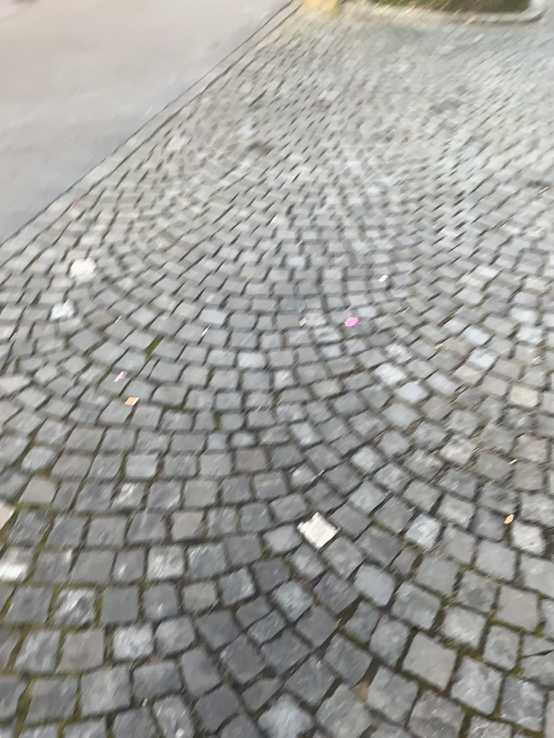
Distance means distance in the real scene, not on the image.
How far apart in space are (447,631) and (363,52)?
3.77 m

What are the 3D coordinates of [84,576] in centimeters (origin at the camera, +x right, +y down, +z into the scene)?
(-46, 52, 148)

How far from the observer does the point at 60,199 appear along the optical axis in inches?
108

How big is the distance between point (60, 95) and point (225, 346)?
92.9 inches

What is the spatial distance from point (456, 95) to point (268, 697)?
3.40 meters

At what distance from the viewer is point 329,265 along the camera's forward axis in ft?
7.81

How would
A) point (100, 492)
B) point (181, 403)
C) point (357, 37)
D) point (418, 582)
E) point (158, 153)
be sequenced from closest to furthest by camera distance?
point (418, 582), point (100, 492), point (181, 403), point (158, 153), point (357, 37)

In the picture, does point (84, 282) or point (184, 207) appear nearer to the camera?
point (84, 282)

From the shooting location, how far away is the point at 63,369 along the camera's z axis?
2014 mm

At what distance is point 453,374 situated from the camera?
1.95 meters

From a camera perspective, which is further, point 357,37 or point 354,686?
point 357,37

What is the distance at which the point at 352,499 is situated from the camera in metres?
1.62

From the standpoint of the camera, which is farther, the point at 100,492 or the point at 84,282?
the point at 84,282

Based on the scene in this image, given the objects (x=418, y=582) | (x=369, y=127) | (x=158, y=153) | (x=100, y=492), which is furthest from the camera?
(x=369, y=127)

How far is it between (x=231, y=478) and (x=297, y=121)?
228 cm

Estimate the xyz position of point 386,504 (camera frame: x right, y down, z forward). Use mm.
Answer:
(291, 377, 1610)

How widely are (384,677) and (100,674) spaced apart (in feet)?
1.97

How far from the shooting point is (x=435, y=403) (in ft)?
6.13

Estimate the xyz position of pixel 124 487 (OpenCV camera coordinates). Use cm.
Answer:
(-41, 34, 166)

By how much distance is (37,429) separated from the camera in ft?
6.00

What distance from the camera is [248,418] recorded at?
1844 mm

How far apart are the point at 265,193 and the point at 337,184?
34 centimetres

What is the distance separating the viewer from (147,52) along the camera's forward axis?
3.97m
